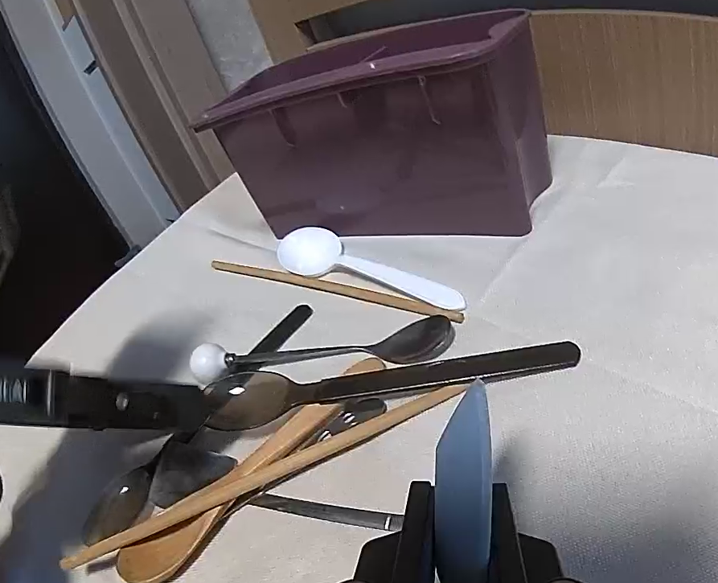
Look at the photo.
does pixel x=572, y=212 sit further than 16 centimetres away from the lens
Yes.

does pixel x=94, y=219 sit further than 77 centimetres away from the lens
Yes.

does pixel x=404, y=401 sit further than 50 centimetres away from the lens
No.

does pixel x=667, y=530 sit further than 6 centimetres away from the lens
Yes.

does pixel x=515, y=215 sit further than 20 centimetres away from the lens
Yes.

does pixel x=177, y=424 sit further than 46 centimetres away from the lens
No.

